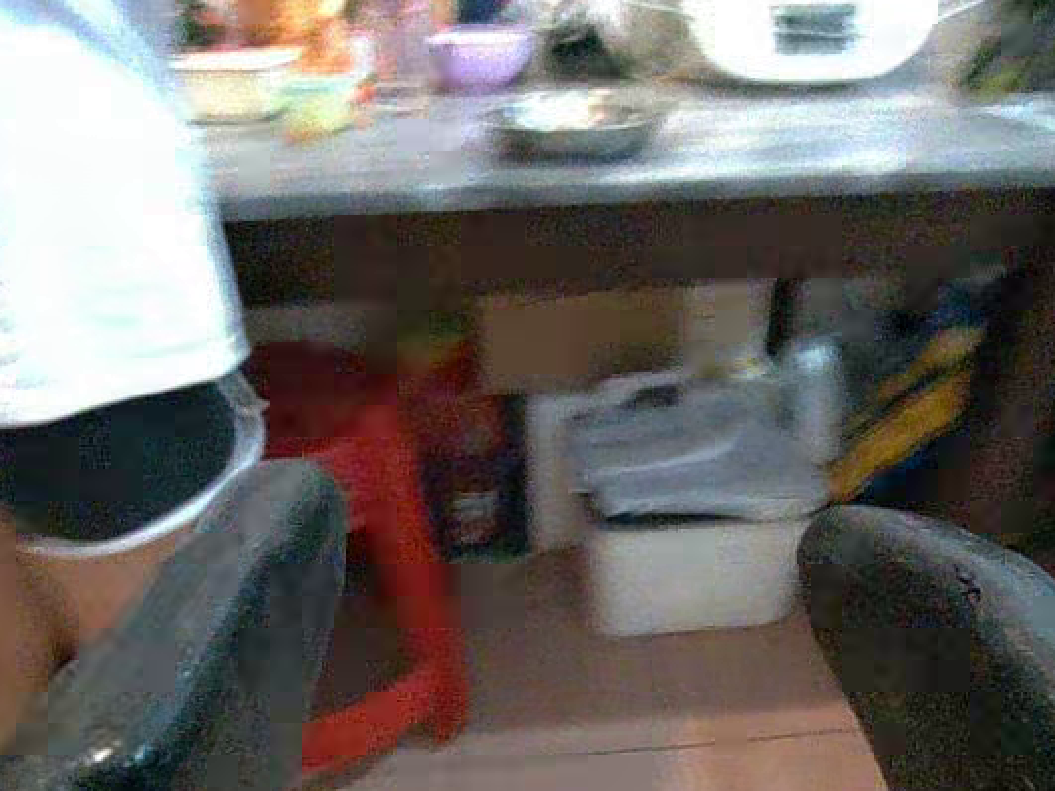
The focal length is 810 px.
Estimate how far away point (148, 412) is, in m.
0.492
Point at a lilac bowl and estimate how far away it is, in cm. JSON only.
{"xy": [477, 60], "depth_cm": 101.1}
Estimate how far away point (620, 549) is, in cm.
111.6
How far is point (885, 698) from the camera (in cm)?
8.7
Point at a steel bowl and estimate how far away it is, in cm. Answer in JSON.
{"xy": [585, 130], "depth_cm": 64.1}
